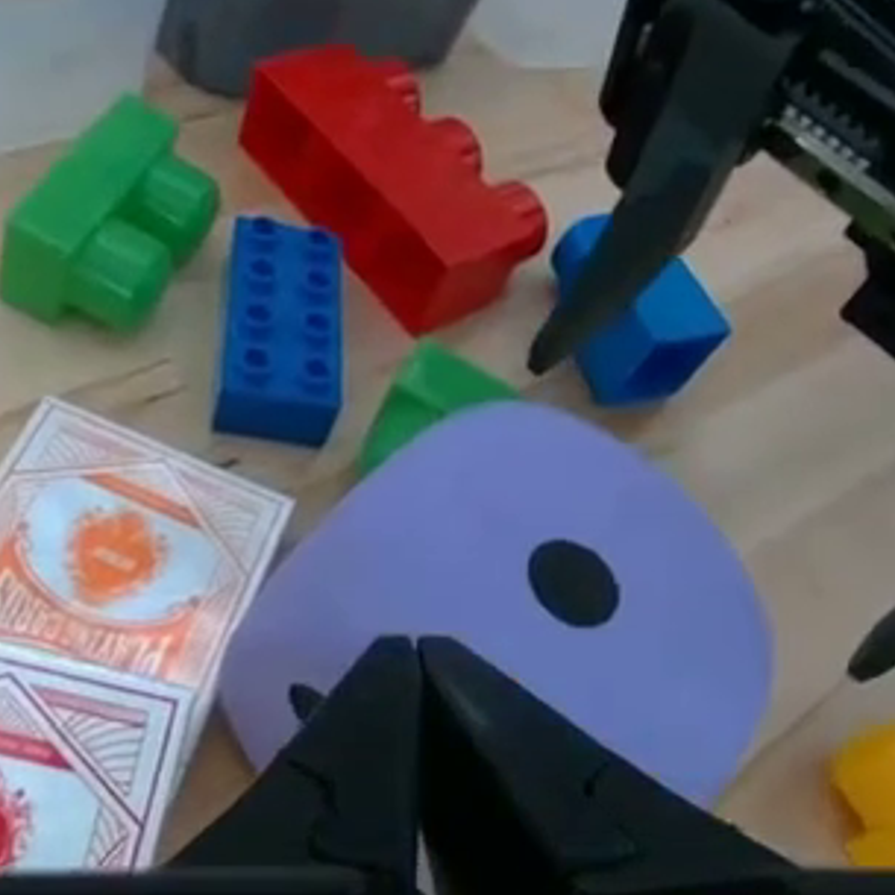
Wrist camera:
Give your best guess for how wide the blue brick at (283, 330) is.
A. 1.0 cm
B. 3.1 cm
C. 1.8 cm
B.
